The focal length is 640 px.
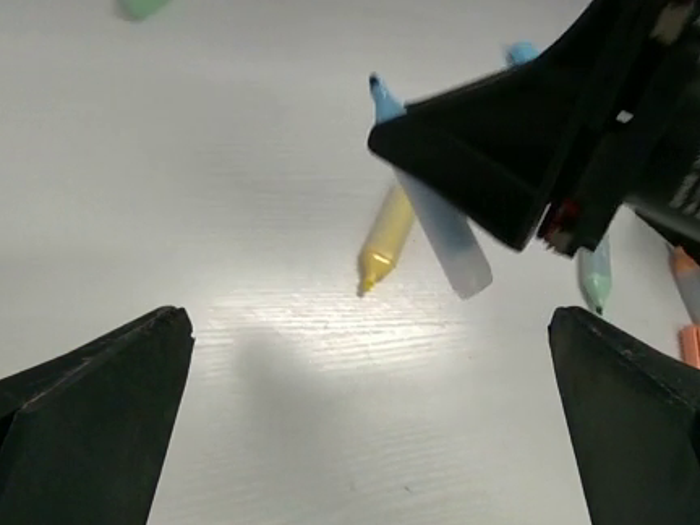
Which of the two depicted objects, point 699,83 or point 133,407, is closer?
point 133,407

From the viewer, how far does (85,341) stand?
0.358 meters

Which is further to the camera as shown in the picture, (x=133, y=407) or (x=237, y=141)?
(x=237, y=141)

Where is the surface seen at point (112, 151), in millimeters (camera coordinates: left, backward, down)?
(148, -405, -70)

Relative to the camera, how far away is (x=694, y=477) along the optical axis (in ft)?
0.252

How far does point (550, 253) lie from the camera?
1.613ft

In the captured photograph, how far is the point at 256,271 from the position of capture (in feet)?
1.331

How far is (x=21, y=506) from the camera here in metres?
0.086

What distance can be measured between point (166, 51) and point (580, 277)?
353mm

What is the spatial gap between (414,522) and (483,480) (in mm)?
55

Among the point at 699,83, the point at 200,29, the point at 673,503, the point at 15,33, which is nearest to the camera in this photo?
the point at 673,503

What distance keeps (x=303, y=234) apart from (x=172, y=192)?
0.087 m

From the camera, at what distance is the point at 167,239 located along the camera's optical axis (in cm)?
39.5

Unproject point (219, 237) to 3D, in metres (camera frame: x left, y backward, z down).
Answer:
(0.082, -0.406, -0.016)

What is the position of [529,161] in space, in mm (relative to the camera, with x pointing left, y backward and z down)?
(-62, -216, -35)

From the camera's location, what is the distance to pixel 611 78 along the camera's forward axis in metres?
0.186

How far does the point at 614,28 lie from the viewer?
0.181 m

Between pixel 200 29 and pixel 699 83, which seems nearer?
pixel 699 83

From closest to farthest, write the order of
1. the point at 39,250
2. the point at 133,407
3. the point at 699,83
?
1. the point at 133,407
2. the point at 699,83
3. the point at 39,250

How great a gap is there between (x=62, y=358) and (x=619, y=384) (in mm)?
94

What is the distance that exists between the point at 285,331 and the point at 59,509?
0.301m

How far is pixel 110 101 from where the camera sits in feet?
1.369

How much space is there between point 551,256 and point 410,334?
5.74 inches
